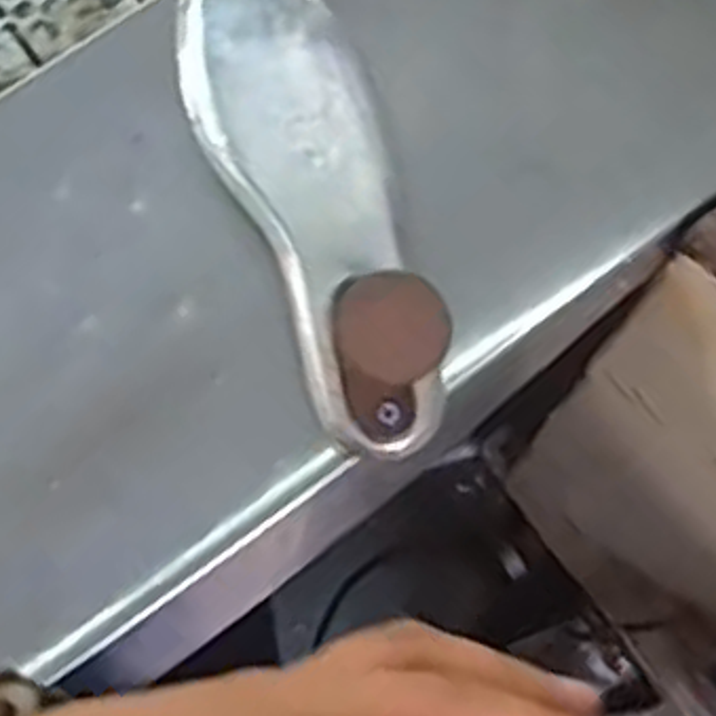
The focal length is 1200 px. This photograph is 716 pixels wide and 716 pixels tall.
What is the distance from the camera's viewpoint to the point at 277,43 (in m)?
0.577

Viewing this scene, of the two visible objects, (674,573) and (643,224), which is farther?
(674,573)

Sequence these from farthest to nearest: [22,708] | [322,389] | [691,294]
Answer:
[691,294]
[322,389]
[22,708]

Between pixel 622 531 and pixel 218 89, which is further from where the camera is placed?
pixel 622 531

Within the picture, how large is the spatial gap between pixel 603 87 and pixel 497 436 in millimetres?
705

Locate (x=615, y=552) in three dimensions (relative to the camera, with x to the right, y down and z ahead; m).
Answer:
(0.218, 0.164, 1.016)

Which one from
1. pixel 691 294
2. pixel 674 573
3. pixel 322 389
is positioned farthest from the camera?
pixel 674 573

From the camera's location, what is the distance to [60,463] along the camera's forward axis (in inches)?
22.00

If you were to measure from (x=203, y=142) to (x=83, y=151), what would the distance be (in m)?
0.057

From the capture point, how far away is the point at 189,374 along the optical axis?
1.861 ft

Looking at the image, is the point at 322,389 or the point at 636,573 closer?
the point at 322,389

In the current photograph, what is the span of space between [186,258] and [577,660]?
0.758 m

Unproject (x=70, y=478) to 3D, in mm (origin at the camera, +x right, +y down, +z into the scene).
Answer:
(-133, 56, 558)

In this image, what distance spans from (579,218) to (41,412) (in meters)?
0.274

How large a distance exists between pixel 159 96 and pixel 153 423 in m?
0.157

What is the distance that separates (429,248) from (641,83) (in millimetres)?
144

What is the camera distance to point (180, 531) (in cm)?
55.0

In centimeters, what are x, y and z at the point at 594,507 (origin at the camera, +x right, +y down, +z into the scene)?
(20.0, 12.6, 101.2)

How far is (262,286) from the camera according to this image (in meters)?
0.572

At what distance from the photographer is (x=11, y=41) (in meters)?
0.644

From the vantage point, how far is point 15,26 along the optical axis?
645mm

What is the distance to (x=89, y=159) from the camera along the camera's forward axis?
22.55 inches

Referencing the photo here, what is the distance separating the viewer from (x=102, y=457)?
560 mm
